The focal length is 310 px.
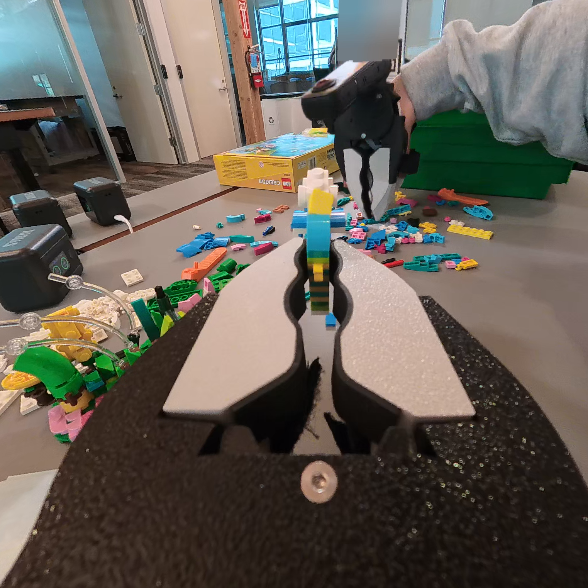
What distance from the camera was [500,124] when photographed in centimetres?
32.5

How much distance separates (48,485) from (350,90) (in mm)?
350

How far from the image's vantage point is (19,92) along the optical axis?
2905 mm

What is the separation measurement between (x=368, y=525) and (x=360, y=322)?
0.046 metres

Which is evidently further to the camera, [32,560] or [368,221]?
[368,221]

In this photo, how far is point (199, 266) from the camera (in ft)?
1.115

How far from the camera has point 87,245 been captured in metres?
0.439

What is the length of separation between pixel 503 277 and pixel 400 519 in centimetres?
29.9

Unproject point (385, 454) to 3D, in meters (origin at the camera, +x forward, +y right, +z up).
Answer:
(0.058, 0.017, -0.028)

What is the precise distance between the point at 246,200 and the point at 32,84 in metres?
3.859

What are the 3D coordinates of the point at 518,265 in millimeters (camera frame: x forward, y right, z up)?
(292, 224, 30)

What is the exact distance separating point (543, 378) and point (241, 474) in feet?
0.708

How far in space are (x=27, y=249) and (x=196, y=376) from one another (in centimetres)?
30.7

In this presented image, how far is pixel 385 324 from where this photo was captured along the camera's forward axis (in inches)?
3.33

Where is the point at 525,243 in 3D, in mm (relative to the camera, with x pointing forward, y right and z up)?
(325, 260, 58)

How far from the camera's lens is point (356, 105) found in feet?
1.078

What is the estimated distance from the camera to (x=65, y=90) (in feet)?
10.375

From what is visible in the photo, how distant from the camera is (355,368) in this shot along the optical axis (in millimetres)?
73

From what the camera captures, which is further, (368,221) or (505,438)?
(368,221)

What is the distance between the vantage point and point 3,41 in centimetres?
271.4
